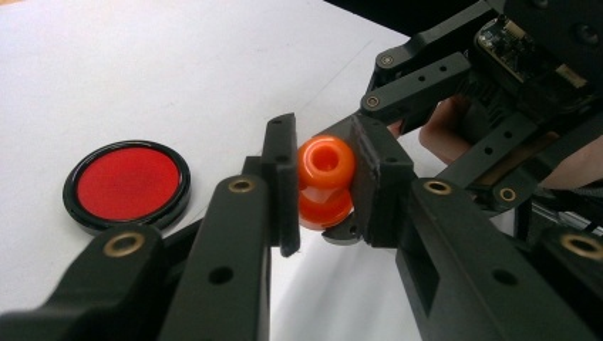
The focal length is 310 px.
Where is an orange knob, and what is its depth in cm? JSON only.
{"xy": [324, 155], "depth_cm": 10.3}
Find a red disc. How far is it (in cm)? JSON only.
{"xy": [128, 181], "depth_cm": 18.6}
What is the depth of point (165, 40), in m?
0.312
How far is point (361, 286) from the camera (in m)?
0.186
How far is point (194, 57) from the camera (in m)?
0.303
